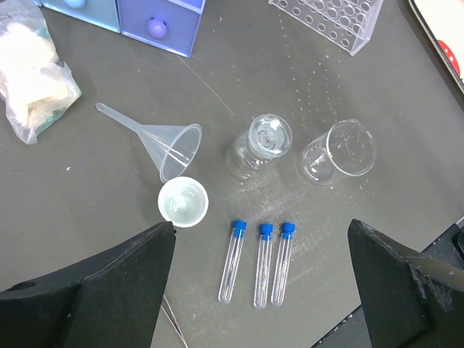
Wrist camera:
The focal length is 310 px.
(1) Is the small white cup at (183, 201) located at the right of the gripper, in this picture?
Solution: No.
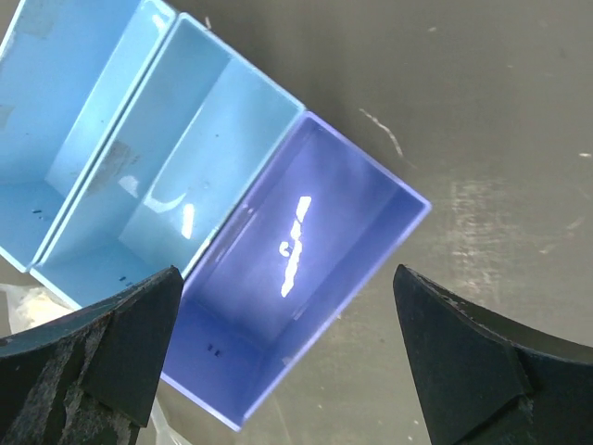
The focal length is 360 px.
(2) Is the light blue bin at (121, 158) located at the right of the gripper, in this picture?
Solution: No.
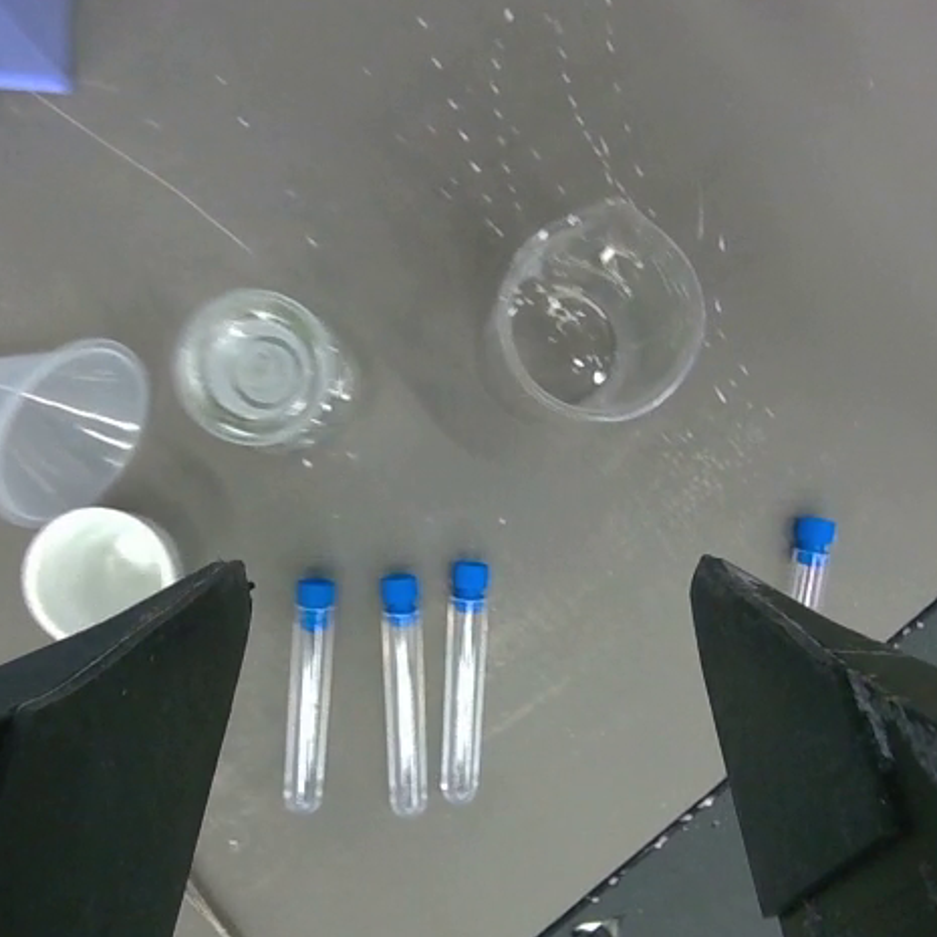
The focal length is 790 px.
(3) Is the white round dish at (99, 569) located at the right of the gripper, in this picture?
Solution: No.
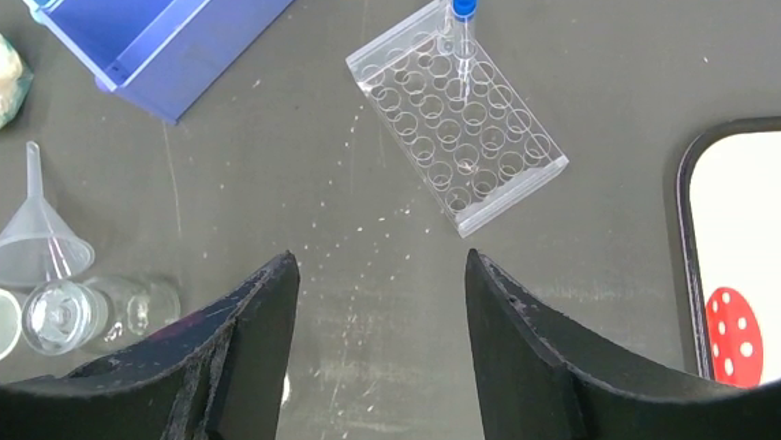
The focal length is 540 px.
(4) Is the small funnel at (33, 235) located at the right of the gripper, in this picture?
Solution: No.
